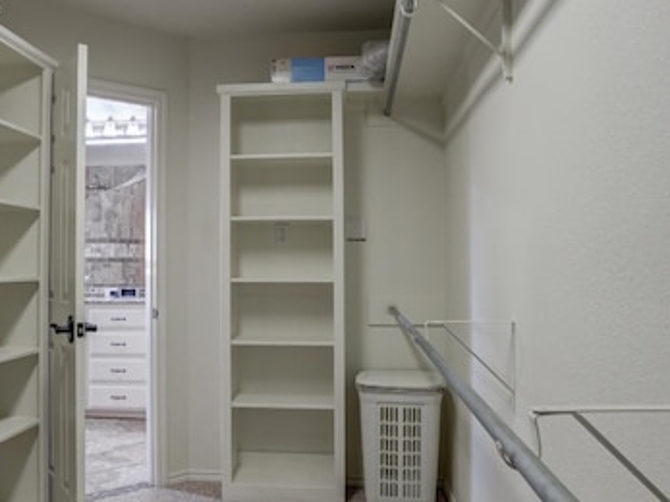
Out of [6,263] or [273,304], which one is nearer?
[6,263]

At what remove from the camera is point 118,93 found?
293 centimetres

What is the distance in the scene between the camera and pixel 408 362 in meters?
3.09

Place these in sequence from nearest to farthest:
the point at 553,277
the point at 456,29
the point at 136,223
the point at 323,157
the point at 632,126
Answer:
the point at 632,126 < the point at 553,277 < the point at 456,29 < the point at 323,157 < the point at 136,223

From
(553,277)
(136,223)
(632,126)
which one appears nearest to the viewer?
(632,126)

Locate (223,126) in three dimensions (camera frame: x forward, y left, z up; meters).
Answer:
(2.85, 0.60, 0.66)

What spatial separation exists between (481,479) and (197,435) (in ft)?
5.60

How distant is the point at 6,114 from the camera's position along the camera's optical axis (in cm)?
238

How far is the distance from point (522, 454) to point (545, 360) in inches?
24.6

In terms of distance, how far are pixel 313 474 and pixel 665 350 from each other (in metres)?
2.39

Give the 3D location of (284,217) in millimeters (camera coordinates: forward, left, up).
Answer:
(2839, 273, 175)

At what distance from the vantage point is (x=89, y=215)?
5.03 meters

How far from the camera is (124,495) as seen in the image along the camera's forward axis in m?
2.84

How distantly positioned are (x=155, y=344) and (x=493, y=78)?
2.20 metres

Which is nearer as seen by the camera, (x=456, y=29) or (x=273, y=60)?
(x=456, y=29)

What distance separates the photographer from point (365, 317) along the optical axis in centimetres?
315

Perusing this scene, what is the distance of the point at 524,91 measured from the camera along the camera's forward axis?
5.16 ft

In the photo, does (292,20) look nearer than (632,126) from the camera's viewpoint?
No

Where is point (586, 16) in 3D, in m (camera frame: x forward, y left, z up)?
(1.15, -0.50, 0.47)

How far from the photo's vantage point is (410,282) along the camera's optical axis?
313cm

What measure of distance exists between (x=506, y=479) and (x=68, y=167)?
6.72 feet

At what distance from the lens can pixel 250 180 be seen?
3128 millimetres

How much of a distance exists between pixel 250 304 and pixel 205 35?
5.26ft
